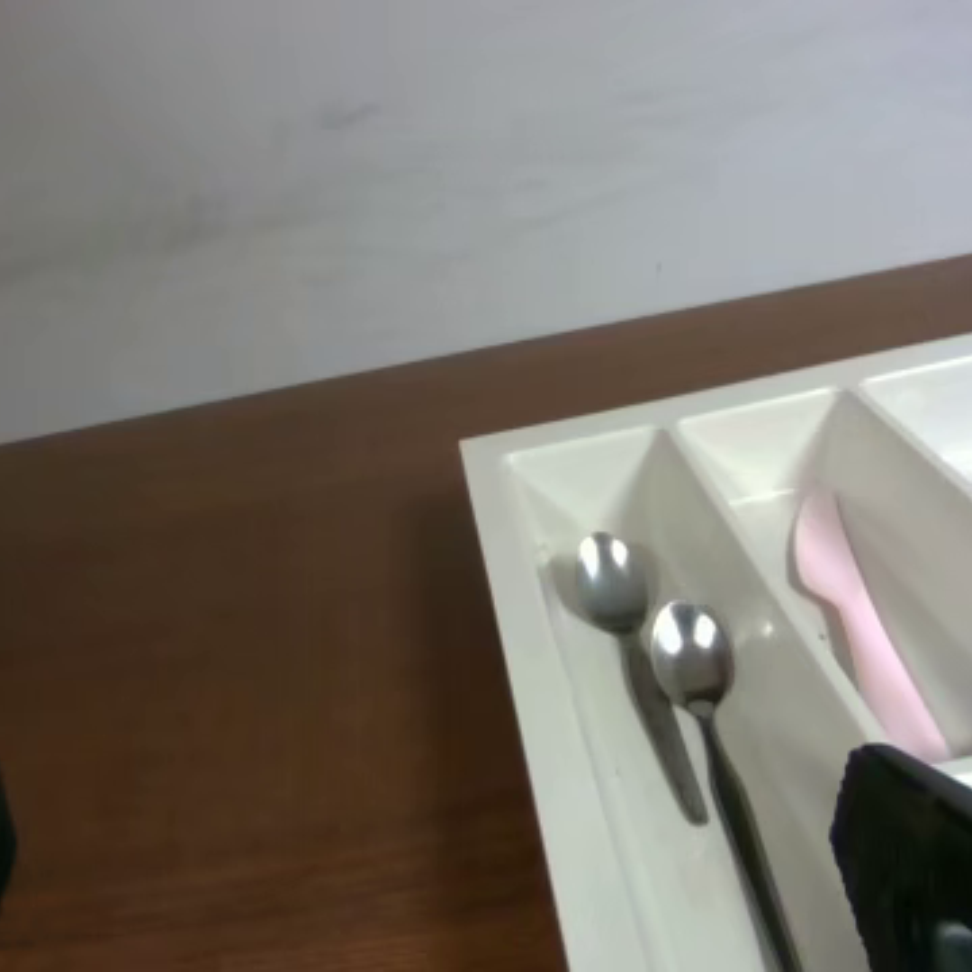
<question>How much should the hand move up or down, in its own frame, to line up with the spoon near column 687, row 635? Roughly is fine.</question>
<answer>down: 11 centimetres</answer>
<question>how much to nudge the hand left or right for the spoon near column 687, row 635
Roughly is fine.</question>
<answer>right: 9 centimetres</answer>
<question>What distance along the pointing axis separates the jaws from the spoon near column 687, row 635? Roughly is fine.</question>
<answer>~19 centimetres</answer>
